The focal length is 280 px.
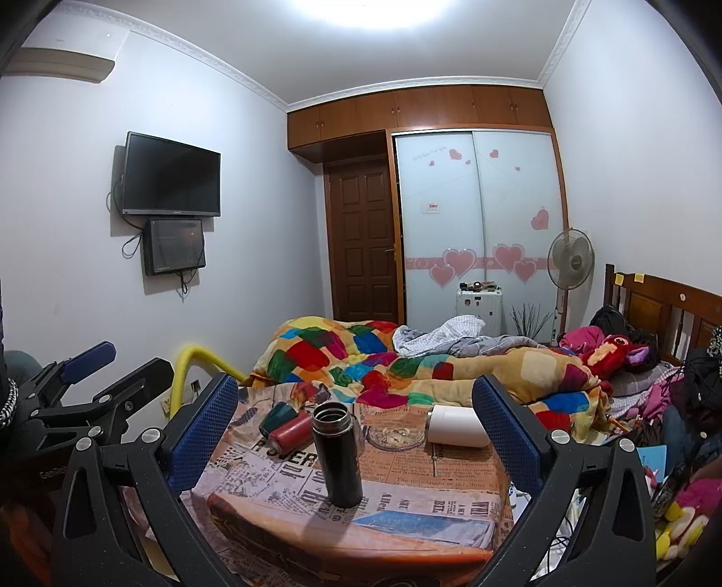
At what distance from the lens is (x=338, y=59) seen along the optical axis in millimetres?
1575

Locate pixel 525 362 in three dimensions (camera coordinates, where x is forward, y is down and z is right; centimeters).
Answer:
(74.7, 20.3, 55.3)

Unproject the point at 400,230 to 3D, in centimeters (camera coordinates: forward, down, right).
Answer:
(229.1, -57.3, 40.6)

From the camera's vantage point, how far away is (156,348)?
3.934ft

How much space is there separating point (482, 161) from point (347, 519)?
2.467 meters

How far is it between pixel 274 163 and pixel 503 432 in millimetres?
2640

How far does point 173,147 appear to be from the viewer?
114.3cm

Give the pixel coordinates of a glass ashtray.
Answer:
[396, 436]

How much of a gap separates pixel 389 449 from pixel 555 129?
2.703 meters

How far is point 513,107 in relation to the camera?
5.620 ft

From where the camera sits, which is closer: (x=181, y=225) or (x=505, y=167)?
(x=181, y=225)

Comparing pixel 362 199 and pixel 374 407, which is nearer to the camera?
pixel 374 407

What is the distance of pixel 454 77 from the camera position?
1.780 metres

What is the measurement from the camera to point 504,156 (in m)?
1.880

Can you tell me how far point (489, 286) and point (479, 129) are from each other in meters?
1.353

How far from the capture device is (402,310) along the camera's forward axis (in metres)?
2.431

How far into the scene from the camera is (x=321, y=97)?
220.6 cm

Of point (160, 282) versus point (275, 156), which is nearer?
point (160, 282)
